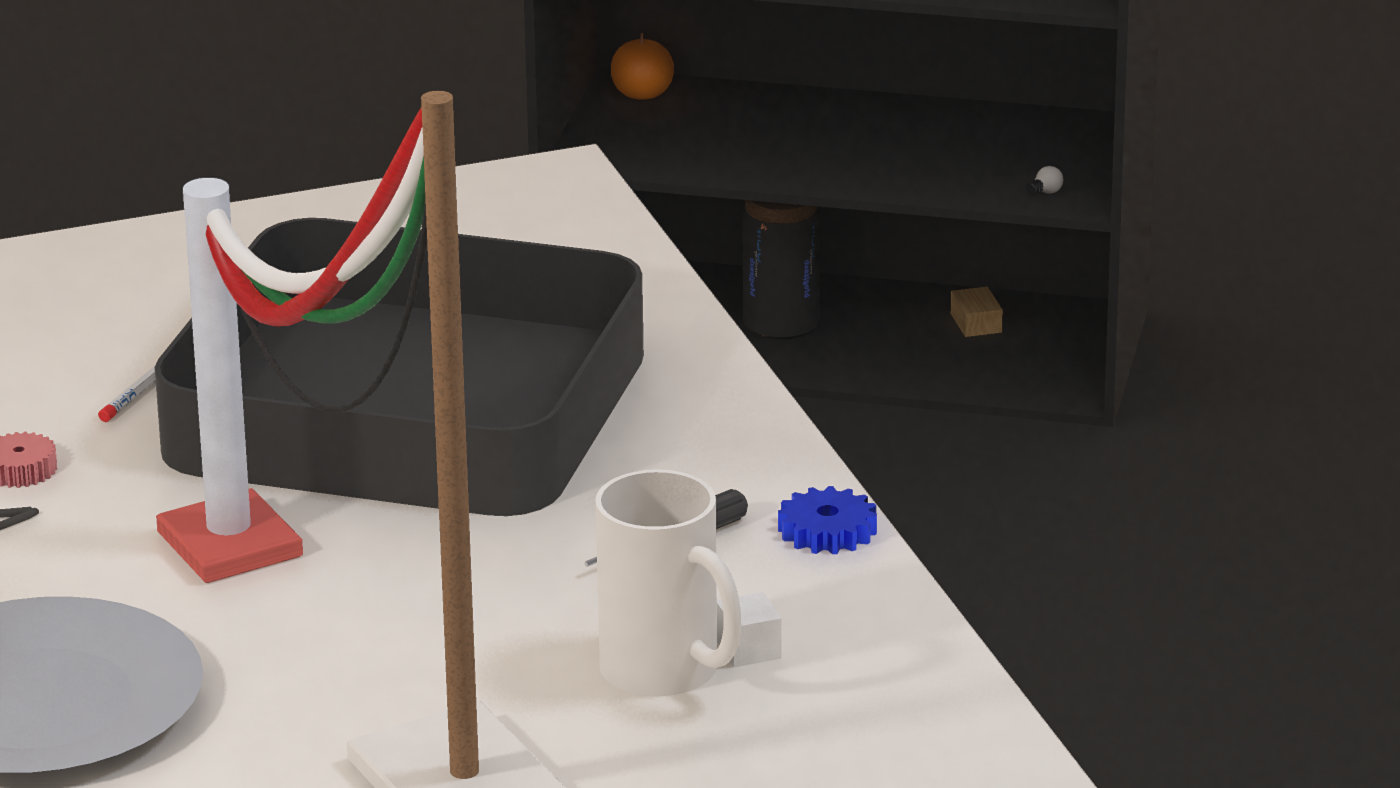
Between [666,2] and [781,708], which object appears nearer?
[781,708]

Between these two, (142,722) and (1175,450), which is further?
(1175,450)

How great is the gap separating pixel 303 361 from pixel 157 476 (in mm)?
163

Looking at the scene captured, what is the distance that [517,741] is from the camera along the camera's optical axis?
2576mm

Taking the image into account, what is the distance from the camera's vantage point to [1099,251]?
14.654ft

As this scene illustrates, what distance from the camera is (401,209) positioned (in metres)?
2.425

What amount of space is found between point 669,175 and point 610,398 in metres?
1.367

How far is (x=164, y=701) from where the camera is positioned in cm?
262.2

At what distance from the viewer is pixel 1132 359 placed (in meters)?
4.392

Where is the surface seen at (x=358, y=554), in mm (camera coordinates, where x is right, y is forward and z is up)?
(-204, 2786, -96)

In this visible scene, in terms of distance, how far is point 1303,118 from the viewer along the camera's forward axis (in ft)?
15.948

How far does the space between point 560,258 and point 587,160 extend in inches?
10.18

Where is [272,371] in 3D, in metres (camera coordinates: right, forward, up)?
(-0.273, 2.983, 0.014)

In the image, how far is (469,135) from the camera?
4846 millimetres

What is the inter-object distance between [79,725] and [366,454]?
0.298 m

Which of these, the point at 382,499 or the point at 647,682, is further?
the point at 382,499

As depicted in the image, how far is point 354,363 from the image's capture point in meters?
2.992
